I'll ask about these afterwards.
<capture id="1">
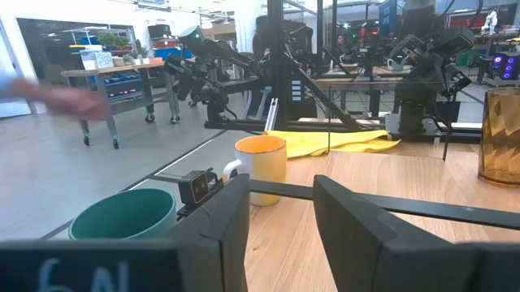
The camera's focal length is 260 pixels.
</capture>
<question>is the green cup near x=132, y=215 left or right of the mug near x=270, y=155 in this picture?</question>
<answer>Left</answer>
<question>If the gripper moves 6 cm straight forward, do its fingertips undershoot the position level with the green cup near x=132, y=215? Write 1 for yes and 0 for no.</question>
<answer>1</answer>
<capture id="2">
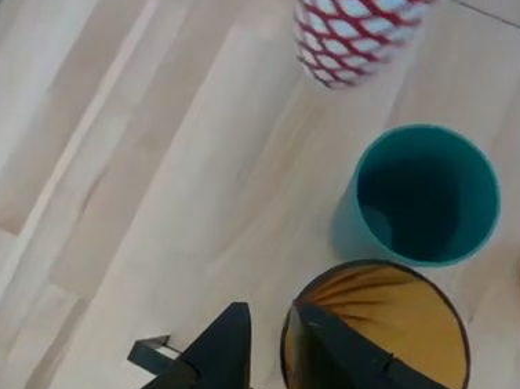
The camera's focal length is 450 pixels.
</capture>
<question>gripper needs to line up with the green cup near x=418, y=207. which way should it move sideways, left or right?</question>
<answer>Right</answer>
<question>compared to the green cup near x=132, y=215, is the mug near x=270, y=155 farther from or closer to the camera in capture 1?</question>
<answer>Farther</answer>
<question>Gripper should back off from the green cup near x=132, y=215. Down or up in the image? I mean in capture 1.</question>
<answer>Up</answer>
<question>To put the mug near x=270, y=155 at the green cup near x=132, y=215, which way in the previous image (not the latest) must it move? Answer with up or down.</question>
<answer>Down</answer>
